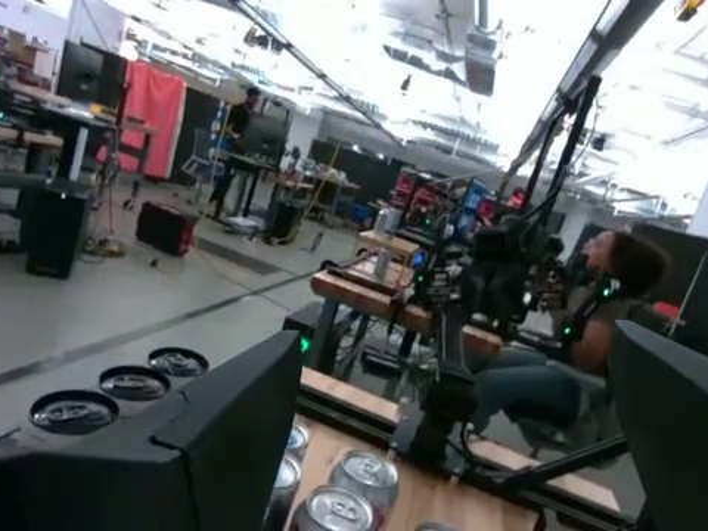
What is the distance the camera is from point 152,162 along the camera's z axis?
18.896 feet

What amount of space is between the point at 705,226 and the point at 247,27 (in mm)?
5400

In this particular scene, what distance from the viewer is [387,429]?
839 millimetres

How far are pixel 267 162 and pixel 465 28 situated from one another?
2.757 metres

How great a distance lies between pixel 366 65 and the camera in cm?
558.3

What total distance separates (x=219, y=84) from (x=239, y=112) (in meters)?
0.411

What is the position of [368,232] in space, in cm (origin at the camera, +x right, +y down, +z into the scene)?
(7.7, -17.1, 248.0)

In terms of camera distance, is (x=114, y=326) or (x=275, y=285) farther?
(x=275, y=285)

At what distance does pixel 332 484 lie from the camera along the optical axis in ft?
1.380

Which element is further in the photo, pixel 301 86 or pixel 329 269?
pixel 301 86

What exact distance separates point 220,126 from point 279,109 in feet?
2.382

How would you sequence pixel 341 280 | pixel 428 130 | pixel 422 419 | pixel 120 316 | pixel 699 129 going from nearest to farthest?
1. pixel 422 419
2. pixel 341 280
3. pixel 120 316
4. pixel 699 129
5. pixel 428 130

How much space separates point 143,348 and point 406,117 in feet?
13.034

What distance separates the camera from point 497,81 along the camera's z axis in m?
5.165

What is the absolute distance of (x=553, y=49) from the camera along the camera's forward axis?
464.3 cm

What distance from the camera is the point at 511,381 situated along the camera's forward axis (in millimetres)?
2077

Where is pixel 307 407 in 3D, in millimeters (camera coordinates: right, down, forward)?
(-79, 248, 839)

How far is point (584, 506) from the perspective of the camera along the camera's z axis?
0.758m

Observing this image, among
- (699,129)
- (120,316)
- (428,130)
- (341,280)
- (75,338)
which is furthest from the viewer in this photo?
(428,130)

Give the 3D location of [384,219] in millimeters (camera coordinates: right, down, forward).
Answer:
(161, -241, 2485)

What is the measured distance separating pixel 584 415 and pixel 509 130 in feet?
13.470

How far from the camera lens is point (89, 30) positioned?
17.076ft

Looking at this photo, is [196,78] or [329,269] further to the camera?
[196,78]
